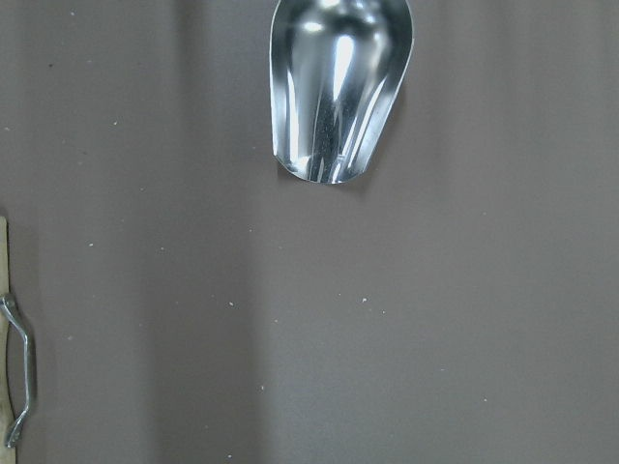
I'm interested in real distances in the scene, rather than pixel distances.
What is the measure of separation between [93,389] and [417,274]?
0.269 meters

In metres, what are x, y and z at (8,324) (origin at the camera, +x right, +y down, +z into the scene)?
(-0.233, 0.072, 0.343)

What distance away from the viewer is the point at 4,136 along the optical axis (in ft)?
1.146

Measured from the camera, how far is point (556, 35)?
0.342 metres

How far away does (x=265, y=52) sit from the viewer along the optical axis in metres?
0.346

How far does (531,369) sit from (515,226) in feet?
0.366

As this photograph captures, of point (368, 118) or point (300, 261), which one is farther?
point (300, 261)

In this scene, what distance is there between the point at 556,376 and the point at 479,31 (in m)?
0.273

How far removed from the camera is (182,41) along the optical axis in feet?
1.138

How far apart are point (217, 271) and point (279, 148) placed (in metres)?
0.107

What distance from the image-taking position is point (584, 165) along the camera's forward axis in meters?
0.343

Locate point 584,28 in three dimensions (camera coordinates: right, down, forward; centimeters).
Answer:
(21.0, -15.5, 34.1)

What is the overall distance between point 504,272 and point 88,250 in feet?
1.061

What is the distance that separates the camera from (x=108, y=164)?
1.144 feet

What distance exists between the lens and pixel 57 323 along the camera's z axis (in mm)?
350

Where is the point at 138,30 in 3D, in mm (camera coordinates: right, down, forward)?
(-134, -156, 347)

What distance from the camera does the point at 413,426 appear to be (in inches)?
13.66

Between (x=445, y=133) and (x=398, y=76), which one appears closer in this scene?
(x=398, y=76)

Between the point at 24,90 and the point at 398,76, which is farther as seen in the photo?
the point at 24,90

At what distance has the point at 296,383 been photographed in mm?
348

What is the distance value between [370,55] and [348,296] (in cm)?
17.8
